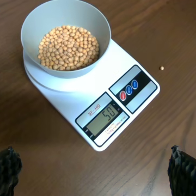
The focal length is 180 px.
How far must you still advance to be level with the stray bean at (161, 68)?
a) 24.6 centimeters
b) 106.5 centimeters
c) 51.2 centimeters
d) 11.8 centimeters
a
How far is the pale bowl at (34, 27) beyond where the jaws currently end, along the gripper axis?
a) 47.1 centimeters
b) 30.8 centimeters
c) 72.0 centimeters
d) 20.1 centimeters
d
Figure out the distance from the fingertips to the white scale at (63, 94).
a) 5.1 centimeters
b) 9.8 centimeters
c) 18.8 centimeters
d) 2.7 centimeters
c
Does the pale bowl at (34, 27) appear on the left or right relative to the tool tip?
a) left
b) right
a
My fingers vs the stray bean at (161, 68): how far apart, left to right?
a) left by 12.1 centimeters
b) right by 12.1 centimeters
b
